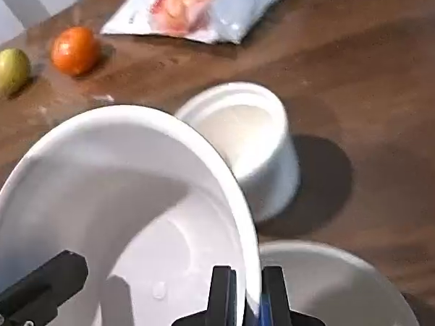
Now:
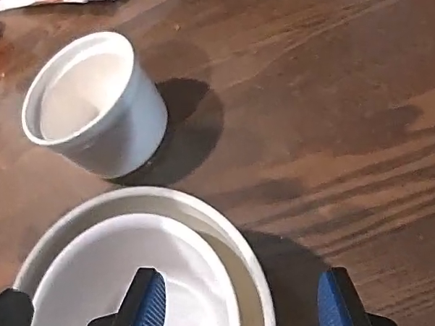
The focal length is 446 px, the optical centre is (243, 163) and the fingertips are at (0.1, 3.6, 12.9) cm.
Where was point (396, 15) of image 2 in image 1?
out of view
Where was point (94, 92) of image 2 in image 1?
[239, 141]
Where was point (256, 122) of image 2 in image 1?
[384, 188]
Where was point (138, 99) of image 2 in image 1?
[284, 154]
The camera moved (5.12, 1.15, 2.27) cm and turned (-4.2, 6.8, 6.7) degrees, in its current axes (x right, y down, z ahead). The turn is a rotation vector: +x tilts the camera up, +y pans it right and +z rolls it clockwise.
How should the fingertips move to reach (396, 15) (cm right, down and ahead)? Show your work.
In image 1: out of view, so can't triangulate
Estimated depth ~ 27.8 cm
Right of the camera ~ 10.4 cm
Down from the camera ~ -10.0 cm
From the fingertips = (right, down, depth) - fingertips = (10.4, -10.0, 27.8) - (0.1, 3.6, 12.9) = (10.3, -13.6, 14.9) cm
Would closing now pinch that exact spot? no
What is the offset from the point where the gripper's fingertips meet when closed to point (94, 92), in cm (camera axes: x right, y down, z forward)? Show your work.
In image 1: (239, 141)
Lens distortion: too large to triangulate
Estimated depth ~ 29.8 cm
Right of the camera ~ -10.4 cm
Down from the camera ~ -5.0 cm
From the fingertips = (right, down, depth) - fingertips = (-10.4, -5.0, 29.8) - (0.1, 3.6, 12.9) = (-10.5, -8.6, 16.9) cm
Would closing now pinch that exact spot? no
